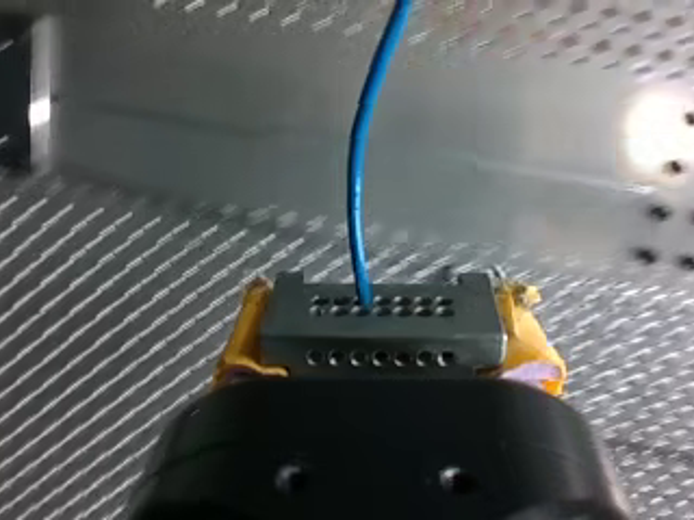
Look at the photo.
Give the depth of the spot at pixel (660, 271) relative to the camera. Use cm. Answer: Around 45.4 cm
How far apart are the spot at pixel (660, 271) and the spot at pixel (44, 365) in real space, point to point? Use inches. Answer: Around 18.6 in
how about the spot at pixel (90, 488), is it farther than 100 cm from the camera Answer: No
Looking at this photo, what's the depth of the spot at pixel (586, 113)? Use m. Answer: Around 0.428 m
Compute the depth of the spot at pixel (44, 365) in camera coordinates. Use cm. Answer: Around 53.1 cm
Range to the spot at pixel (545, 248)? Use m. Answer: Around 0.458 m
